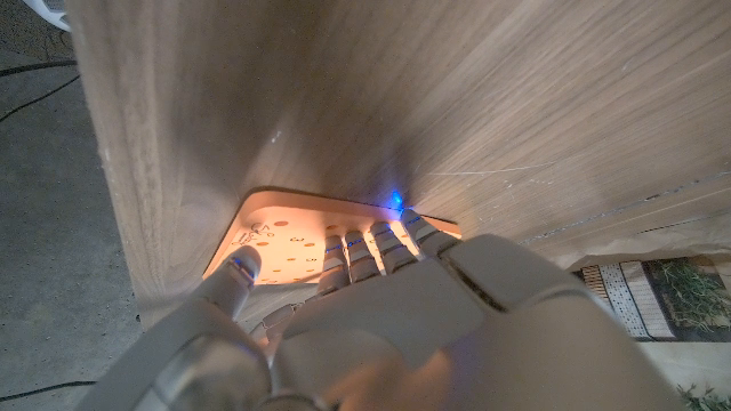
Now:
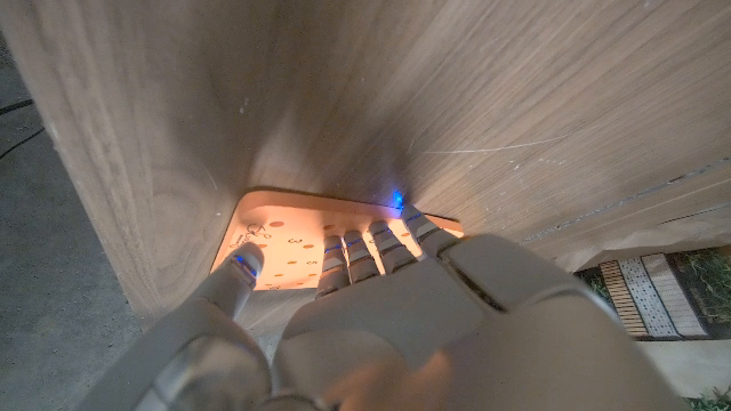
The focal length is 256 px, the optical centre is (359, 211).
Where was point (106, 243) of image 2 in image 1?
[127, 244]
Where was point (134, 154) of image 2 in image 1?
[171, 172]
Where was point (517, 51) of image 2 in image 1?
[515, 100]
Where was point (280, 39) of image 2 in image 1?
[316, 88]
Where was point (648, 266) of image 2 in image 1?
[625, 272]
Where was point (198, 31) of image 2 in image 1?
[248, 82]
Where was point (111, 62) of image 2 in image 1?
[169, 103]
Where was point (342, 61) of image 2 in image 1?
[365, 104]
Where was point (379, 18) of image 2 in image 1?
[401, 75]
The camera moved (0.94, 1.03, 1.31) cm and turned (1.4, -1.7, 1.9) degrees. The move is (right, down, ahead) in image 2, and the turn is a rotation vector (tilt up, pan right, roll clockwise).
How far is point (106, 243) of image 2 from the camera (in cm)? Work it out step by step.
In image 1: (127, 244)
Lens distortion: small
With the camera's turn undone = (127, 244) rotated by (-1.4, 1.7, -1.9) degrees = (141, 257)
Disparity in x = 141 - 106 = 35 px
Pixels from centre = 141 - 359 = -218 px
Depth = (focal length * move right - pixels from centre * move ahead) / disparity = (256 * 0.94 - (-218) * 1.31) / 35 = (240.64 - (-285.58)) / 35 = 526.22 / 35 = 15.0 cm
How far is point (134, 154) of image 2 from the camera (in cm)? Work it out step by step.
In image 1: (171, 172)
Lens distortion: small
With the camera's turn undone = (171, 172) rotated by (-1.4, 1.7, -1.9) degrees = (182, 185)
Disparity in x = 182 - 134 = 48 px
Pixels from centre = 182 - 359 = -177 px
Depth = (focal length * move right - pixels from centre * move ahead) / disparity = (256 * 0.94 - (-177) * 1.31) / 48 = (240.64 - (-231.87)) / 48 = 472.51 / 48 = 9.8 cm
